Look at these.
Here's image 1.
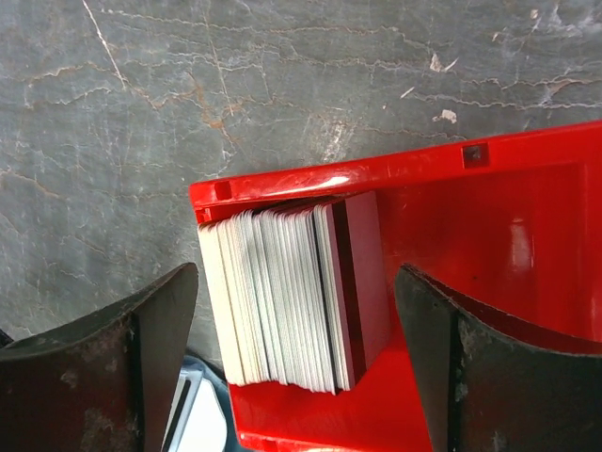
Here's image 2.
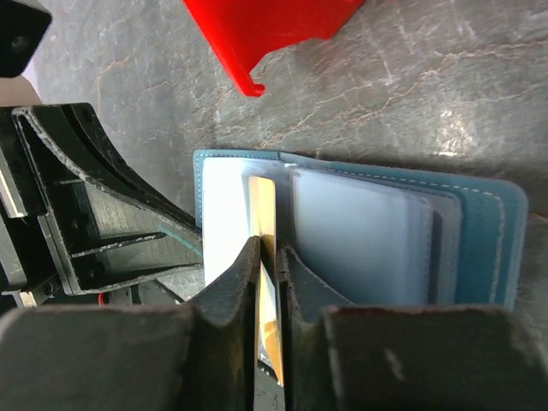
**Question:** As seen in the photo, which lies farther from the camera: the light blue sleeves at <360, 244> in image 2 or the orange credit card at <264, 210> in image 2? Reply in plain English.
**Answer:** Probably the orange credit card.

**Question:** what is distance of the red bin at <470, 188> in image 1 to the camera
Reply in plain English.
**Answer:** I'd estimate 177mm.

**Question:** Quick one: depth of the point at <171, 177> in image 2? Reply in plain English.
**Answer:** Maybe 240mm.

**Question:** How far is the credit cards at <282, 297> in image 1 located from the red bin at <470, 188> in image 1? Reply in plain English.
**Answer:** Looks like 104mm.

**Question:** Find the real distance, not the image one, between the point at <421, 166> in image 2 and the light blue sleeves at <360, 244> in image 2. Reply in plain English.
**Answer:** About 33mm, straight-line.

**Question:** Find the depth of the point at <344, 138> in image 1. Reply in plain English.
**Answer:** Close to 199mm.

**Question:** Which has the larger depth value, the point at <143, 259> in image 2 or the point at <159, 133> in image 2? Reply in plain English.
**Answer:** The point at <159, 133> in image 2 is more distant.

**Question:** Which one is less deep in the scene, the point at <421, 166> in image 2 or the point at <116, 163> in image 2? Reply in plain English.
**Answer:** That would be the point at <421, 166> in image 2.

